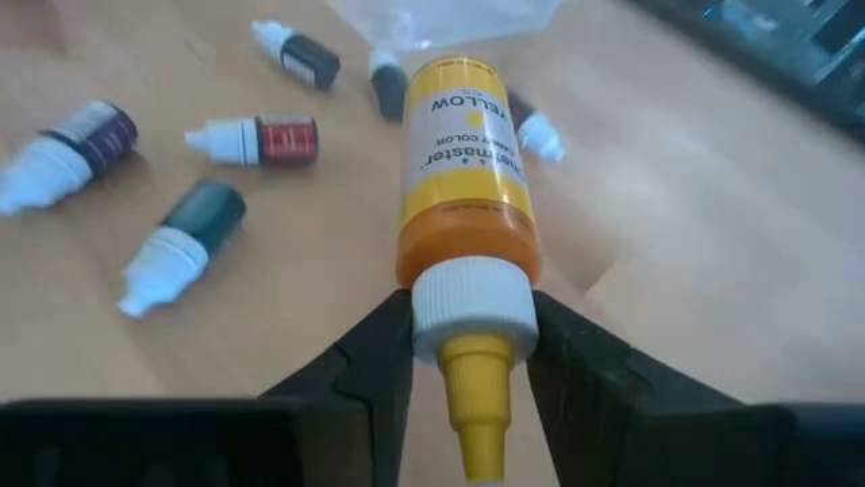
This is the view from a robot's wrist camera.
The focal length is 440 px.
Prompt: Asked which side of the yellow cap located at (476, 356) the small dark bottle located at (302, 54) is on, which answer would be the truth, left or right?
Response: left

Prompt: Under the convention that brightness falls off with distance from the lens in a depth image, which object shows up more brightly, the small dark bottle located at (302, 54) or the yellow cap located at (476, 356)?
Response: the yellow cap

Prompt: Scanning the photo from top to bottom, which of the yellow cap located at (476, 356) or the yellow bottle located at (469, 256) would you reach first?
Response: the yellow bottle

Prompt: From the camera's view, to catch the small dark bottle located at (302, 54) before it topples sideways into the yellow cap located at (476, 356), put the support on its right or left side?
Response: right

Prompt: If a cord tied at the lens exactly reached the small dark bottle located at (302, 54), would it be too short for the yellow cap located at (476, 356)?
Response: no

